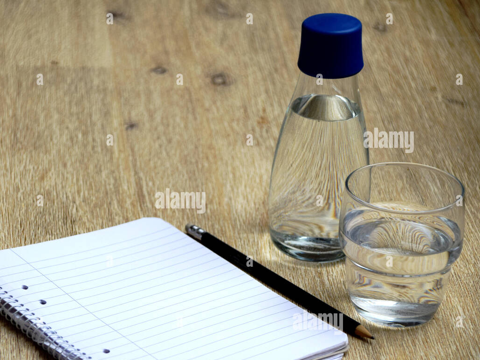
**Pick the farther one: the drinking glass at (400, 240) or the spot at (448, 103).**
The spot at (448, 103), it's more distant.

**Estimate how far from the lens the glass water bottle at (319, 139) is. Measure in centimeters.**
Roughly 77.8 centimeters.

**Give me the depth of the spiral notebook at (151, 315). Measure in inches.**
I'd say 28.1 inches.

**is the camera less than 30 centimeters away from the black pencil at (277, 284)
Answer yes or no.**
No

